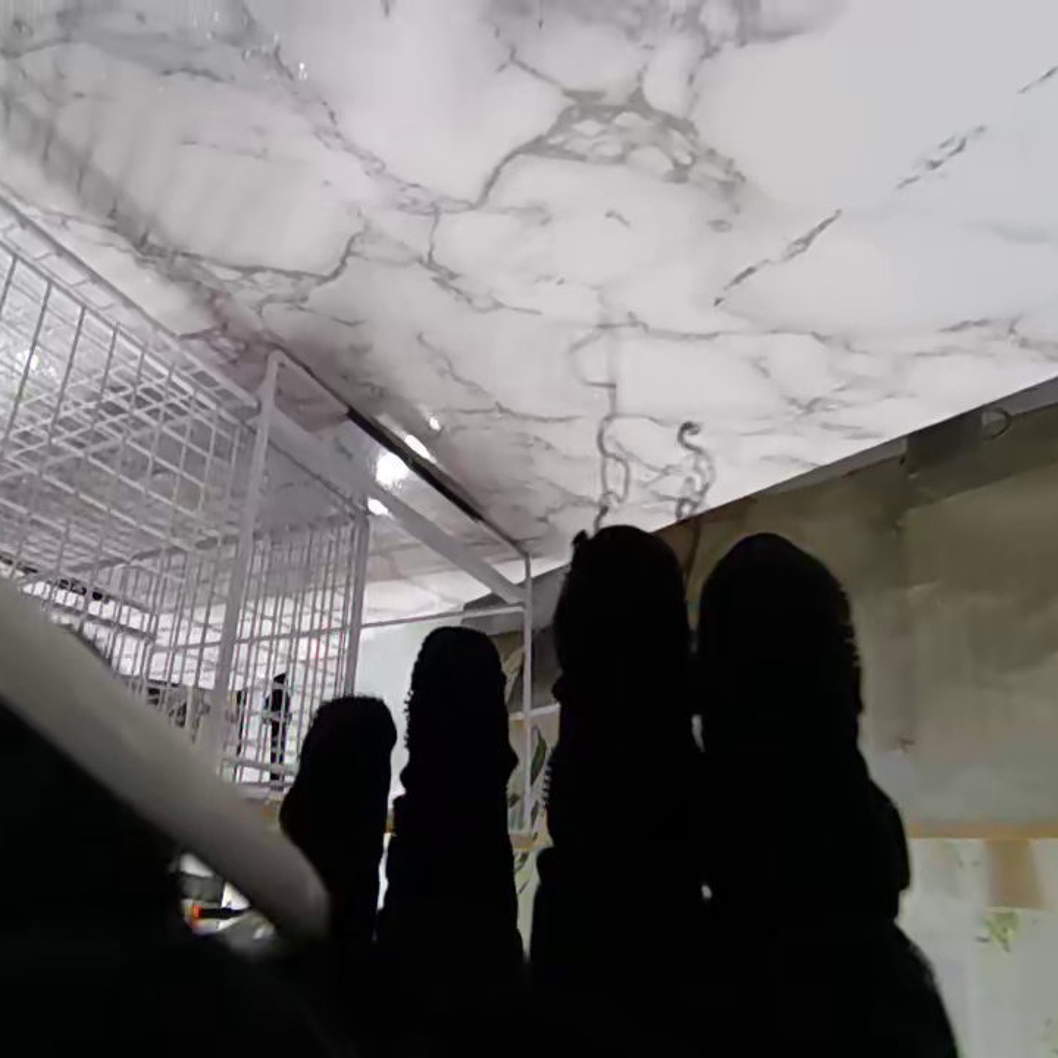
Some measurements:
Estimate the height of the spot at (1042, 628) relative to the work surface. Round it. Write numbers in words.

Three centimetres.

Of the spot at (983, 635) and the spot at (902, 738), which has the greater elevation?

The spot at (902, 738).

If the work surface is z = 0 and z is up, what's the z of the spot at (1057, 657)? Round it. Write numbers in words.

Five centimetres.

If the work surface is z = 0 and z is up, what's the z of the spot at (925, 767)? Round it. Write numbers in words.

Eleven centimetres.

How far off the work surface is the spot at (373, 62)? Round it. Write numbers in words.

Zero centimetres.

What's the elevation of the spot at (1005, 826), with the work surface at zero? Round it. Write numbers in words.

Fifteen centimetres.

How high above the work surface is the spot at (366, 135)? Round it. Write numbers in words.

Zero centimetres.

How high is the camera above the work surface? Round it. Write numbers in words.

Twenty centimetres.

